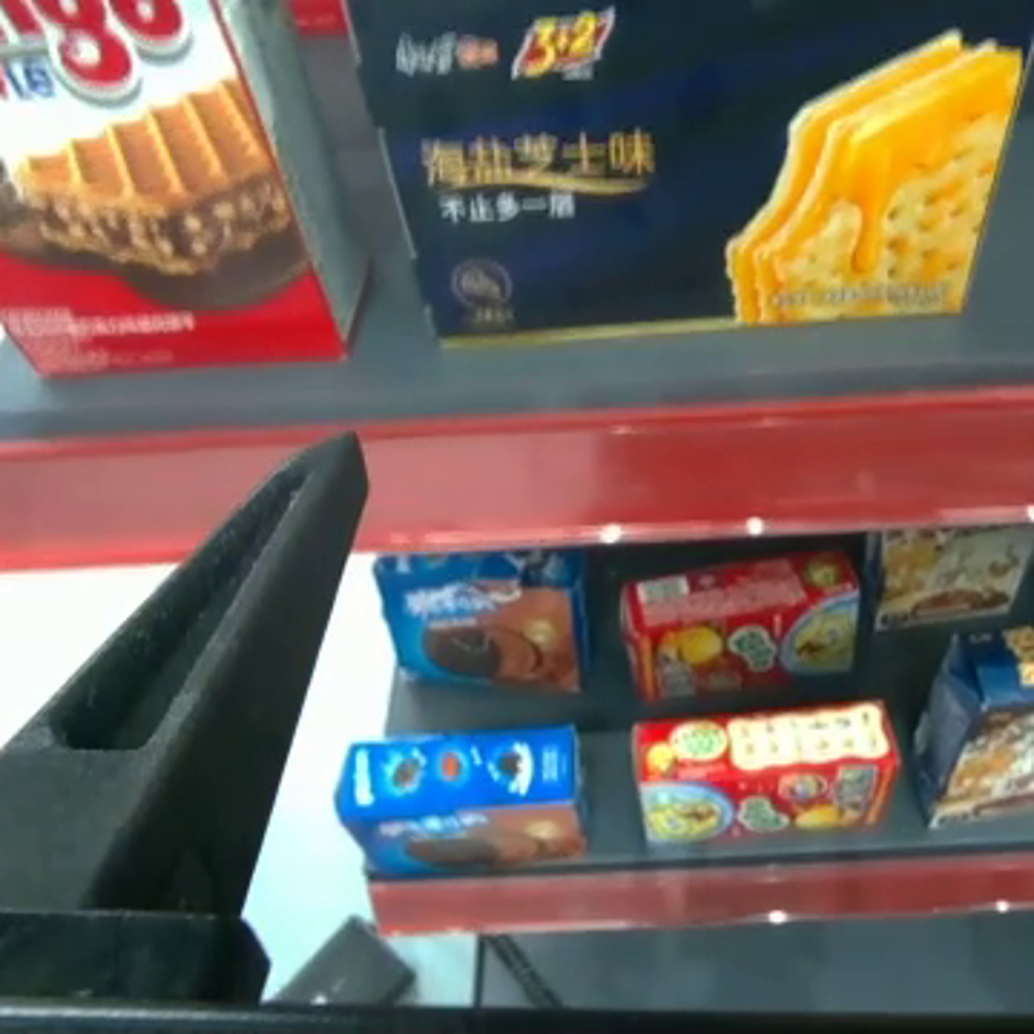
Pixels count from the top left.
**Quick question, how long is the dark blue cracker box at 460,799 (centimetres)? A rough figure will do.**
13 cm.

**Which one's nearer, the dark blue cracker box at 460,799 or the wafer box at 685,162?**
The wafer box.

